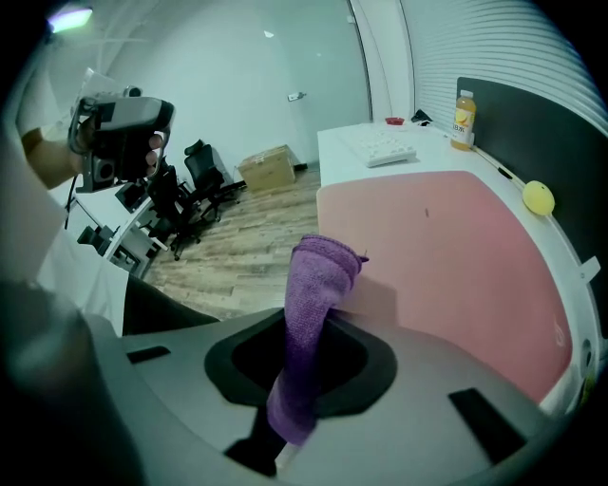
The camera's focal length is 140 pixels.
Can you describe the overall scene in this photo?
The photo shows an office-like room with a wooden floor, black chairs and a cardboard box, seen through a wide-angle lens. On the right is a white desk with a pink mat, a keyboard and a bottle of yellow-orange drink. A rolled purple item is in the foreground, and a hand is holding a dark device on the left.
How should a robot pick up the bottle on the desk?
Grip it gently around its body and keep it upright so it doesn't tip over.
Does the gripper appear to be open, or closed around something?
It appears to be closed on the purple fabric item.
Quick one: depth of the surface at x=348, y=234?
Approximately 202 mm
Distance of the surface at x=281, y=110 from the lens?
Approximately 1428 mm
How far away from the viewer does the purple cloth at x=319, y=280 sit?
Approximately 91 mm
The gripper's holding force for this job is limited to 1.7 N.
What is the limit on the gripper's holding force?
The holding force is limited to 1.7 N.
